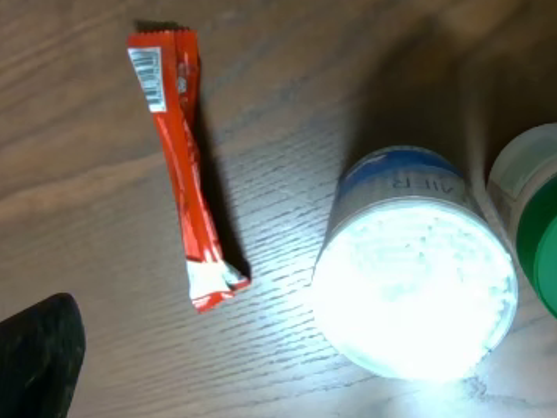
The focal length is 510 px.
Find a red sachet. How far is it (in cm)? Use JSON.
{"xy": [161, 49], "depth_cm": 24.8}
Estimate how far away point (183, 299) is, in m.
0.304
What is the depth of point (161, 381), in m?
0.324
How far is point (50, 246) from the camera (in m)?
0.301
